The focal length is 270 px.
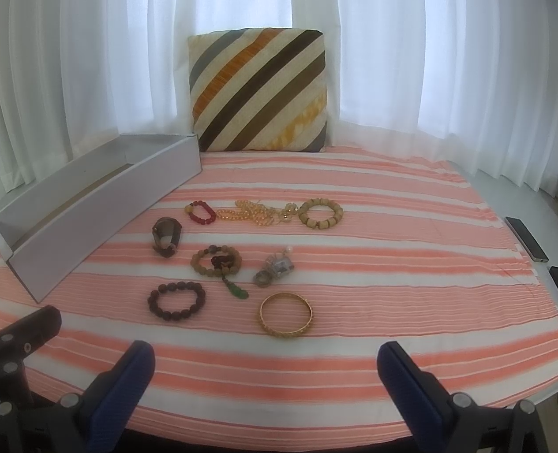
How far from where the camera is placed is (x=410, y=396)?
71 millimetres

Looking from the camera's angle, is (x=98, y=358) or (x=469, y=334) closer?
(x=98, y=358)

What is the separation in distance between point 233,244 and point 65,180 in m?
0.537

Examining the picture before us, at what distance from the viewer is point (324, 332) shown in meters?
0.290

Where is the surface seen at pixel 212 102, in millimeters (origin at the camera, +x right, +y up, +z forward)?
(-178, 351, 686)

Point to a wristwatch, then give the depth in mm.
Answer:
(166, 236), 435 mm

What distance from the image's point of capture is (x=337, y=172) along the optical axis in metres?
0.647

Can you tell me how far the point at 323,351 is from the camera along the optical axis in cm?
26.9

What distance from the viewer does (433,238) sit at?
1.451ft

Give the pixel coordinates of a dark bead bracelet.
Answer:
(176,300)

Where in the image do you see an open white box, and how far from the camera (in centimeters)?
(93,218), 40.0 centimeters

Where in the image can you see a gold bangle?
(286, 313)

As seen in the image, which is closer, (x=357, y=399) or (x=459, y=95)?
(x=357, y=399)

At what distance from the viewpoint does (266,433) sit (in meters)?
0.194

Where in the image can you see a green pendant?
(237, 291)

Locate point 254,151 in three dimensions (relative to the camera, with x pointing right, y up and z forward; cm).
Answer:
(-6.7, 21.7, 75.6)

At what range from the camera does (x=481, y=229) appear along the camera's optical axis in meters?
0.479

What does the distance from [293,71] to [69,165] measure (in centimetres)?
65.4

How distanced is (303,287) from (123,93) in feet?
2.670

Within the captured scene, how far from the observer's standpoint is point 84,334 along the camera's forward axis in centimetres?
26.6

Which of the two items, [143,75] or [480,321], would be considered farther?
[143,75]

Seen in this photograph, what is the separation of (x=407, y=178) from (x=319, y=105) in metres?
0.310
